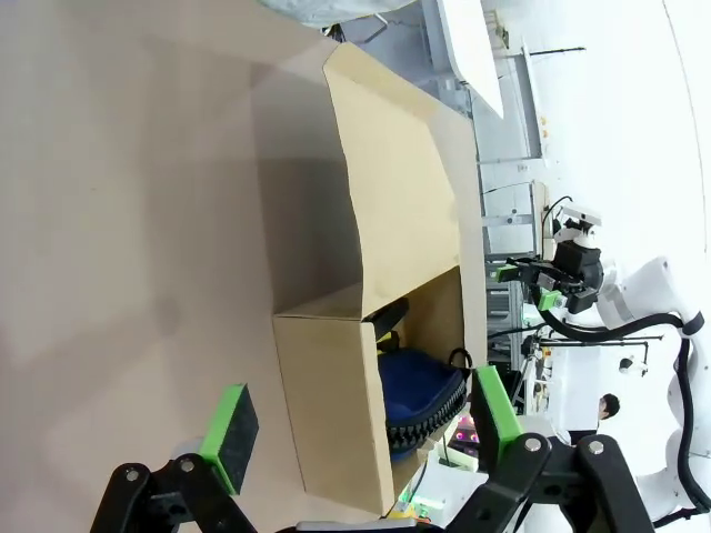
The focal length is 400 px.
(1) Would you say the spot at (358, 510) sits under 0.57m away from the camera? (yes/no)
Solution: Yes
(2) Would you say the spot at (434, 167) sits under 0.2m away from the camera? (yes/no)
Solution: No
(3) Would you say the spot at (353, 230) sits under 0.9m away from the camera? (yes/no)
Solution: Yes
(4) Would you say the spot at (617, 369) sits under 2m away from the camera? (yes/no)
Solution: No
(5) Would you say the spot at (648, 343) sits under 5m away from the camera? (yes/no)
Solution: Yes
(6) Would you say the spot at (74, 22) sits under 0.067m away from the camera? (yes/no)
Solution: No
